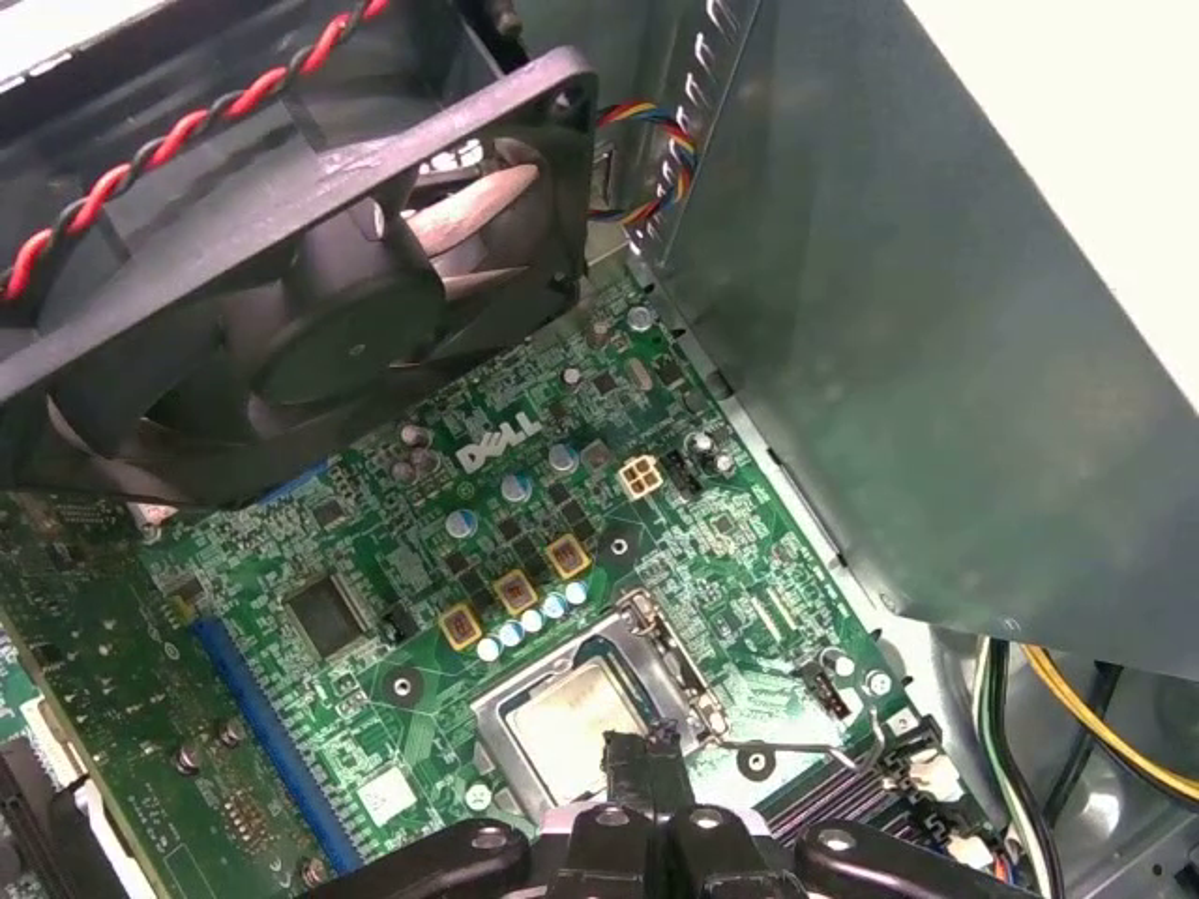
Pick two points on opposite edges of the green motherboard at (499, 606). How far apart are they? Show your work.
Real size: about 18.2 cm
Edge pixels: (91, 764), (778, 499)
Size in the image = sqrt((778 - 91)^2 + (764 - 499)^2) = 736 px
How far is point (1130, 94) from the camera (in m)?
0.092
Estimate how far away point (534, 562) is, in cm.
22.1
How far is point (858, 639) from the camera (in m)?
0.225
